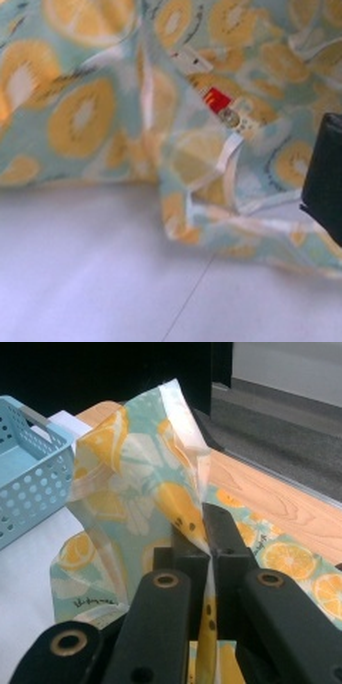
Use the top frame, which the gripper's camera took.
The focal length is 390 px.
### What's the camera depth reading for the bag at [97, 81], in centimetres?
19.1 cm or so.

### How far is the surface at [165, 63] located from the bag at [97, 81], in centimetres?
Best guess: 4.4 cm.

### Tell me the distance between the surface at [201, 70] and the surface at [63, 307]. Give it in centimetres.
It comes to 22.3 cm.

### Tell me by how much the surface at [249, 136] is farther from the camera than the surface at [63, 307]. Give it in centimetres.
Estimated 9.6 cm.

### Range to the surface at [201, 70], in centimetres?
34.2 cm, roughly.

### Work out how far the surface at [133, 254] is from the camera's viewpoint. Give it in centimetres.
Approximately 25.1 cm.

